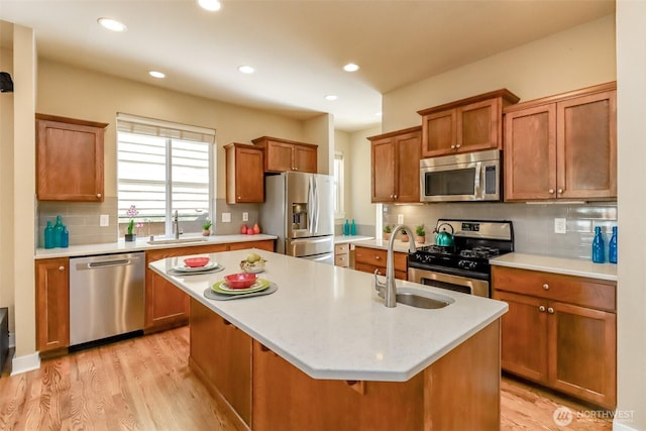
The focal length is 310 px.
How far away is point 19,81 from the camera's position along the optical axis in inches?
97.3

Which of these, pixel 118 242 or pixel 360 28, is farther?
pixel 118 242

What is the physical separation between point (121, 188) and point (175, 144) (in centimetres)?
84

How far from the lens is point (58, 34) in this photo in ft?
8.57

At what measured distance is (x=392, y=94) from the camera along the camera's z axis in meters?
3.85

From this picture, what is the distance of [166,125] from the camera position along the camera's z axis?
385 centimetres

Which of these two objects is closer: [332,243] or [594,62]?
[594,62]

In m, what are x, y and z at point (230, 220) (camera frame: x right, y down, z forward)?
(-1.31, 0.07, 4.39)

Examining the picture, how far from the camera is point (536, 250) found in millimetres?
2646

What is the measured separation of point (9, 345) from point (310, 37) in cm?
382

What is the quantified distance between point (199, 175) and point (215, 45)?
1.91 m

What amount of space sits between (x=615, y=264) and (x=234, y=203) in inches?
153

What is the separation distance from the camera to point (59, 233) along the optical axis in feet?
9.86

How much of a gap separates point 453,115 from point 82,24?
3.20 m

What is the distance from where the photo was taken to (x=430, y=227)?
345 cm

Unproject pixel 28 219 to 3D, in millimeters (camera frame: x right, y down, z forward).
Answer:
(-2399, 33, 2520)

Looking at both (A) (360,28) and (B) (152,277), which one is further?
(B) (152,277)

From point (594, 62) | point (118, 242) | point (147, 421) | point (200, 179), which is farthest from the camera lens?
point (200, 179)

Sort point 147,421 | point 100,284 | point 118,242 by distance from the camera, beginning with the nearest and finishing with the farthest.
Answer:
point 147,421 → point 100,284 → point 118,242

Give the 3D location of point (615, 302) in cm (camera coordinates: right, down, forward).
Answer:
(175, 52, 185)

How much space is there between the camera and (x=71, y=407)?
6.73 ft

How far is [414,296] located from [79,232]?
344 centimetres

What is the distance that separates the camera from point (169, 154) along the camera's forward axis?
398cm
